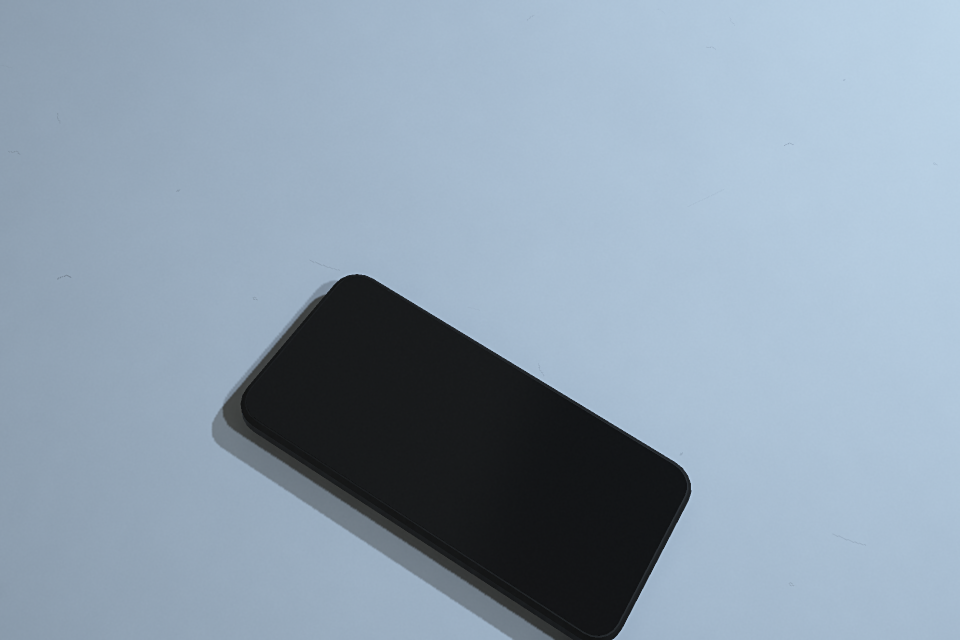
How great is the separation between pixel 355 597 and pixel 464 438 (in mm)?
60

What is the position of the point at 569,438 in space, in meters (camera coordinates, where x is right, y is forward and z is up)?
(0.030, 0.327, -0.039)

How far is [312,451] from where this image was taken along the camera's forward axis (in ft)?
1.026

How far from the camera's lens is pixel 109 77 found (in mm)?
384

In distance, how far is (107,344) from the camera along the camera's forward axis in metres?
0.330

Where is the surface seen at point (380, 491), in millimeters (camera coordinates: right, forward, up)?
(-31, 309, -54)

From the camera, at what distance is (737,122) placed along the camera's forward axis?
41.7 cm

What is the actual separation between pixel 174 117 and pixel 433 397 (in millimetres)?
154

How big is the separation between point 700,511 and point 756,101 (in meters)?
0.190

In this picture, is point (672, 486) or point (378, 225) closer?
point (672, 486)

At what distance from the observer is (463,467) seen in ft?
1.039

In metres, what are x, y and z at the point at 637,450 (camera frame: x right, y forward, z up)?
(0.052, 0.328, -0.043)

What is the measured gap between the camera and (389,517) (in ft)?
1.017

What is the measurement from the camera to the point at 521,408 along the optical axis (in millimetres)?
330

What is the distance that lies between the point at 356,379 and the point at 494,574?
7.8cm

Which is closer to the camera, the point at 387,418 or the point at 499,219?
the point at 387,418

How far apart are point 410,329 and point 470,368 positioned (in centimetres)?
2.5

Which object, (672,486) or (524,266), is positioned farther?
(524,266)

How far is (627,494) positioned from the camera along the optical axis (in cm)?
32.0

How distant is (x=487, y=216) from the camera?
376 mm

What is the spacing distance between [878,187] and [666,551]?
190 mm
